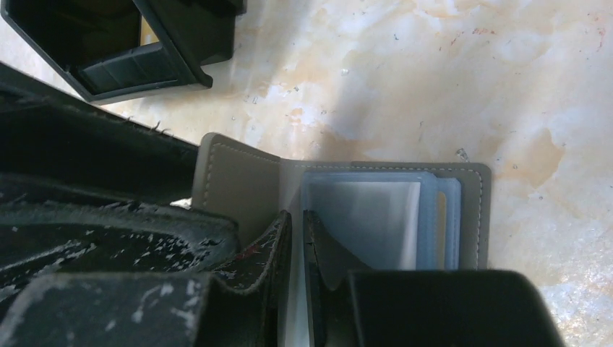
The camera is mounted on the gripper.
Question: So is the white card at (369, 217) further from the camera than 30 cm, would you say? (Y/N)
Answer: N

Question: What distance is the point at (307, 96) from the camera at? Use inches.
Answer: That's 6.5 in.

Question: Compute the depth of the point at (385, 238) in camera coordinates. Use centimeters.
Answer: Close to 13.6 cm.

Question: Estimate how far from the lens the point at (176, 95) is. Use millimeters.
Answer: Estimated at 220 mm.

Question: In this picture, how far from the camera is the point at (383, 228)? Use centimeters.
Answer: 13.6 cm.

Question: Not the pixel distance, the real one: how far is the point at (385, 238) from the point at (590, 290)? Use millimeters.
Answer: Around 70 mm, point to point.

